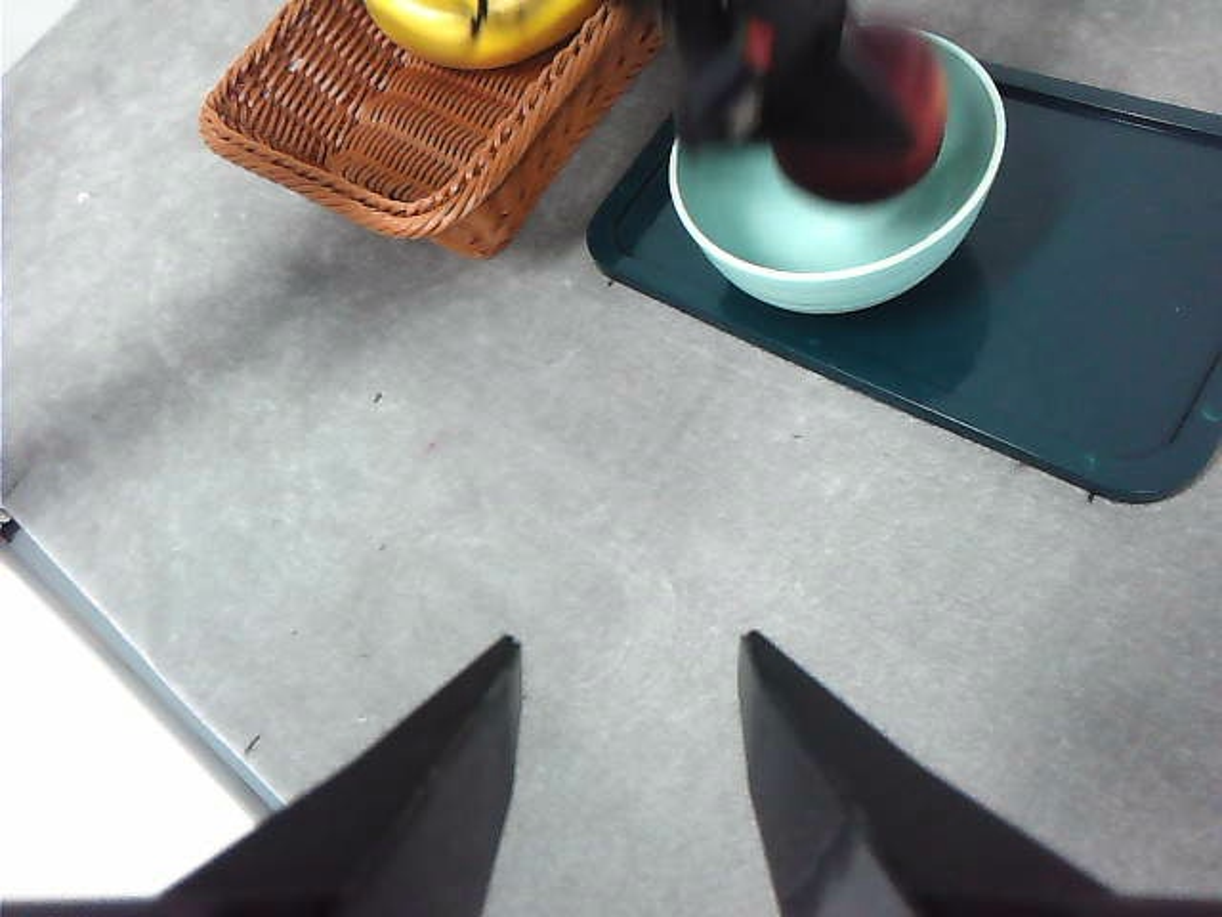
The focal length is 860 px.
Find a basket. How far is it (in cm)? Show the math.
Location: (422, 151)
Endpoints: (201, 128), (590, 128)
Size in pixels = 590 - 201 = 389 px
Real size ≈ 19.4 cm
Distance from the camera = focal length * real size / size in pixels = 860 * 19.4 / 389 = 42.9 cm
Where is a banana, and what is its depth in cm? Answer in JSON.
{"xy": [451, 33], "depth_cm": 43.1}
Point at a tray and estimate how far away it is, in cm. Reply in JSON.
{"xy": [1062, 342], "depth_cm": 31.9}
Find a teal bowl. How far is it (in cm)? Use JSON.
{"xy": [808, 253], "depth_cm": 36.0}
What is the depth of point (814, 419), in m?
0.337
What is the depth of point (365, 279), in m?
0.440
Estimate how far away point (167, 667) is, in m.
0.373
